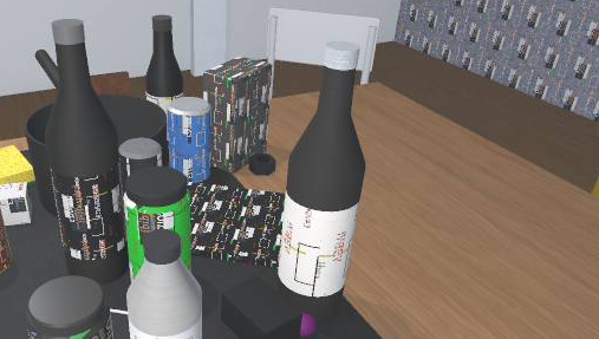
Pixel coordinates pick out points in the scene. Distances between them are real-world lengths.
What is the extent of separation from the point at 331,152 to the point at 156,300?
0.212 metres

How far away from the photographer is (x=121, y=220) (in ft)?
2.038

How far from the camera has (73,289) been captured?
47.2 centimetres

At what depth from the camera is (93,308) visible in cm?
45.4

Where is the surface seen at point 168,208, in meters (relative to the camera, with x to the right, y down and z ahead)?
(-0.137, 0.041, 0.566)

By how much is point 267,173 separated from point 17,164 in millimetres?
393

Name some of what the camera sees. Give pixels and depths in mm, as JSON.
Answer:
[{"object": "bottle", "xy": [85, 165], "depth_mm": 555}, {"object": "sponge", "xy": [6, 165], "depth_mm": 799}]

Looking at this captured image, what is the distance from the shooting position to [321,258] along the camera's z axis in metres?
0.574

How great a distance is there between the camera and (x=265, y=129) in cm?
94.9

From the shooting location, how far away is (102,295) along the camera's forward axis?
47.0 centimetres

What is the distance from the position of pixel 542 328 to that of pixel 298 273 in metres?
0.290

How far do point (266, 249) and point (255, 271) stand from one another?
1.39 inches

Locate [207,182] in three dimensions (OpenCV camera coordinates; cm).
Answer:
(-14.6, 2.1, 86.7)

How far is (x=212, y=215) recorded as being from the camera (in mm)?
768

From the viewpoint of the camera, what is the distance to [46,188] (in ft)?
2.387
